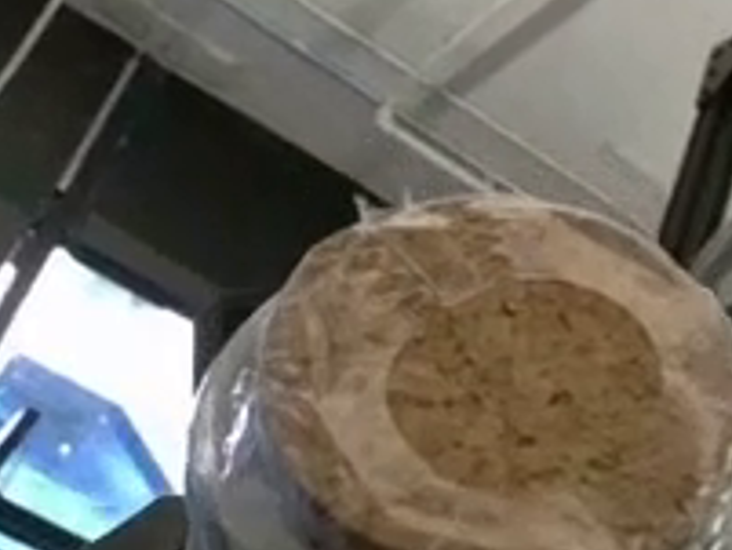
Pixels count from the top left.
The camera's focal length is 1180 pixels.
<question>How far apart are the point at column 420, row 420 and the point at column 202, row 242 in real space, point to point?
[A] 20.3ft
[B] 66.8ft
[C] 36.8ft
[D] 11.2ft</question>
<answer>[D] 11.2ft</answer>
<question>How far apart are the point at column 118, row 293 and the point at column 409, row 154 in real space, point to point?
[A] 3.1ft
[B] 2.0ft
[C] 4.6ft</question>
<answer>[A] 3.1ft</answer>
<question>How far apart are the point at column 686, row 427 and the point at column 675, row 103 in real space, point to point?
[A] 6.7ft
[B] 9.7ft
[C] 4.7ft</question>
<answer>[B] 9.7ft</answer>
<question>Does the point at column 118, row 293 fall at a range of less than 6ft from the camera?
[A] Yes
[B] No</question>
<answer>[B] No</answer>
